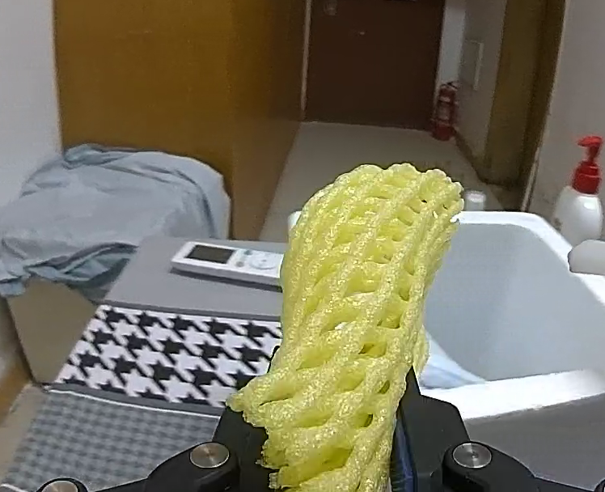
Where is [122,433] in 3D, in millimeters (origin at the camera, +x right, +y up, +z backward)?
(-138, -141, -342)

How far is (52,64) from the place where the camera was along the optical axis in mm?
1341

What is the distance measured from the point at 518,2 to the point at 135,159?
7.389 ft

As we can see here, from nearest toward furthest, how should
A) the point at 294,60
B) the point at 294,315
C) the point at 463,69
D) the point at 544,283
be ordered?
the point at 294,315 < the point at 544,283 < the point at 294,60 < the point at 463,69

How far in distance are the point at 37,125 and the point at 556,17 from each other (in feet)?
7.289

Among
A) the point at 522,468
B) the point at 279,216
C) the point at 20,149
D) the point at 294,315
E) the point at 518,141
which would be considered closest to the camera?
the point at 522,468

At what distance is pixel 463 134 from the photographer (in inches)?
134.05

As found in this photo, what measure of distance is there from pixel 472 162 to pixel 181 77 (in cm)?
235.9

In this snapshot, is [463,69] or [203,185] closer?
[203,185]

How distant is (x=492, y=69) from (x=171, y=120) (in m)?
2.155

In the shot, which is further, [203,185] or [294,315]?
[203,185]

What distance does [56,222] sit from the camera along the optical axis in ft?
3.767

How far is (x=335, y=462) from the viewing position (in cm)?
7.2

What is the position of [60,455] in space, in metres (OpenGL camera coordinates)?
(-0.181, -0.154, -0.315)

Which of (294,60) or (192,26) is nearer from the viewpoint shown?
(192,26)

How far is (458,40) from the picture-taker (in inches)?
138.27

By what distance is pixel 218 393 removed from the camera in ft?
1.266

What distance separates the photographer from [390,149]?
341.5 cm

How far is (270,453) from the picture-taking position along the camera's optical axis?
71mm

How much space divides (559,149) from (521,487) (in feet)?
7.016

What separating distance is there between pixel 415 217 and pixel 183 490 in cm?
8.1

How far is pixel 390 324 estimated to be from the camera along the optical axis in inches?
3.85

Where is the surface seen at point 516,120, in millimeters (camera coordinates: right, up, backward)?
(1259, 743, -2688)
